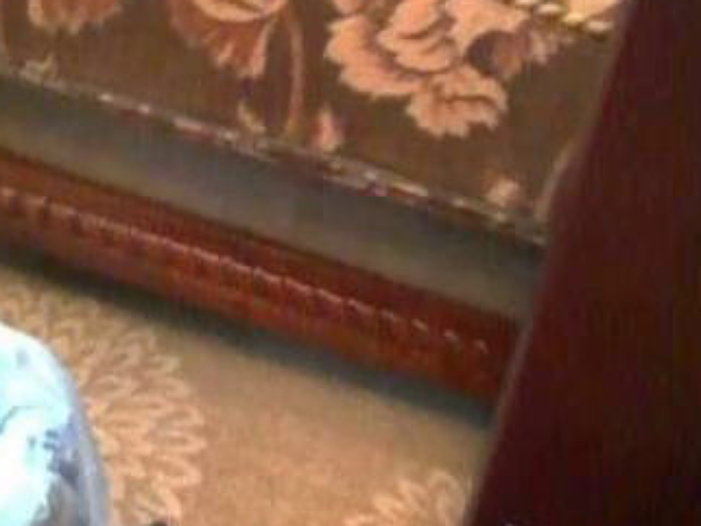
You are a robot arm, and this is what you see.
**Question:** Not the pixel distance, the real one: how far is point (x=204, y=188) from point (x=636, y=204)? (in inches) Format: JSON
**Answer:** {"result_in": 20.9}

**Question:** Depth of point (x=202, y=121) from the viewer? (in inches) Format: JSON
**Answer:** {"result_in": 29.2}

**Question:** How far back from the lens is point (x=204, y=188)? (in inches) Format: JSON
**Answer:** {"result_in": 33.7}

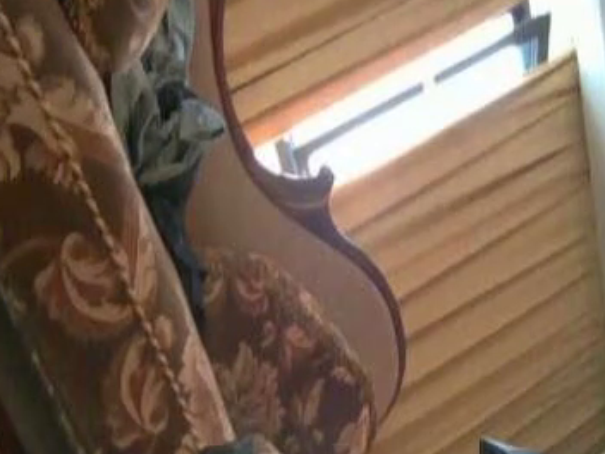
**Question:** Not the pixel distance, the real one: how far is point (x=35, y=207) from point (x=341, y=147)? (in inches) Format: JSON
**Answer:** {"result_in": 75.2}

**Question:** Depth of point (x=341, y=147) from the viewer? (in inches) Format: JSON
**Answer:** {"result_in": 104.0}

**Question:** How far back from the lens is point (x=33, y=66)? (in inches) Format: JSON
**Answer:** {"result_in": 32.3}

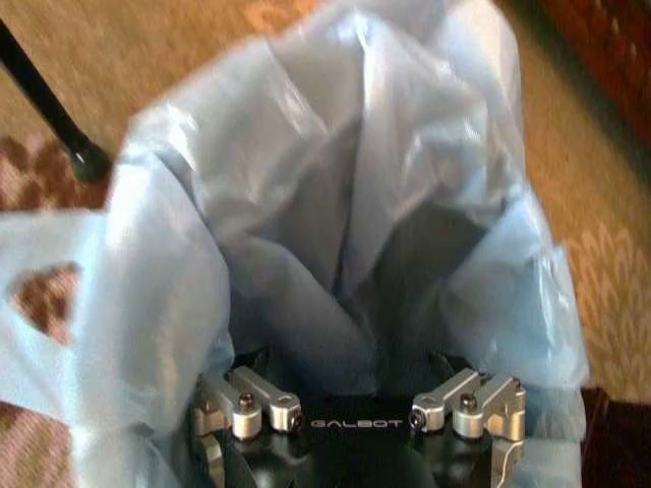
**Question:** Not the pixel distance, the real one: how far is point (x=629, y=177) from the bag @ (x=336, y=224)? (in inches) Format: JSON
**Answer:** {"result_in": 28.7}

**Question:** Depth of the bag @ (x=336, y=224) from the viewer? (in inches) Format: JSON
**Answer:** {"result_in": 7.1}

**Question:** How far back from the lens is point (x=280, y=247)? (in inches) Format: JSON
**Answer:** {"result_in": 6.3}

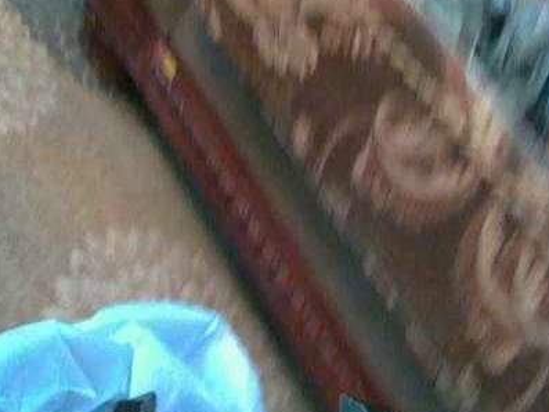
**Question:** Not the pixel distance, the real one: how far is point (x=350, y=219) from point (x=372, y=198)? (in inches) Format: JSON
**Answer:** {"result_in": 1.4}

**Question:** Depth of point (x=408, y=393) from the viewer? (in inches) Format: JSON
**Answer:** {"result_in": 26.6}

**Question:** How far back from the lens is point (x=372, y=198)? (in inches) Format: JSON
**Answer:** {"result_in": 23.6}

